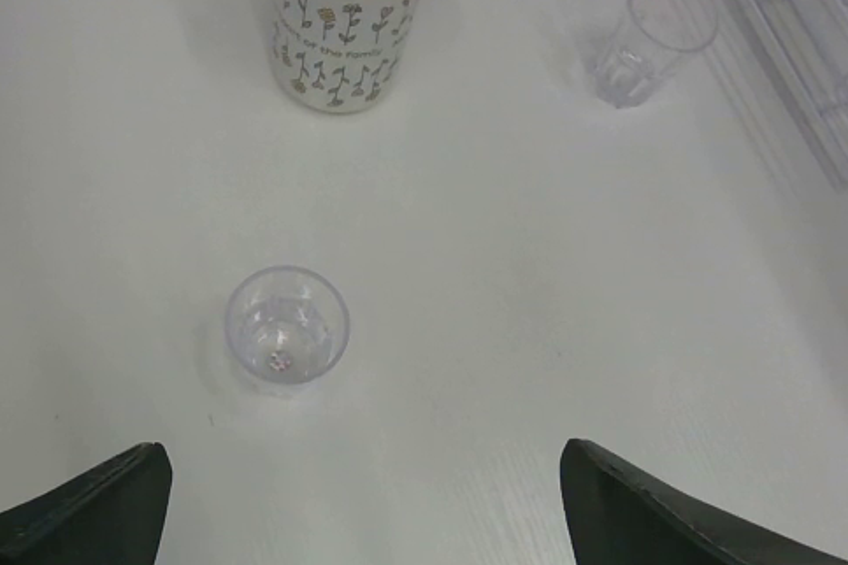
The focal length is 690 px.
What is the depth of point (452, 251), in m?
0.452
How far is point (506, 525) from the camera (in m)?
0.409
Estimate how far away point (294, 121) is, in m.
0.460
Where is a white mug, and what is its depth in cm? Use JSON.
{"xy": [339, 27], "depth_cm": 38.5}
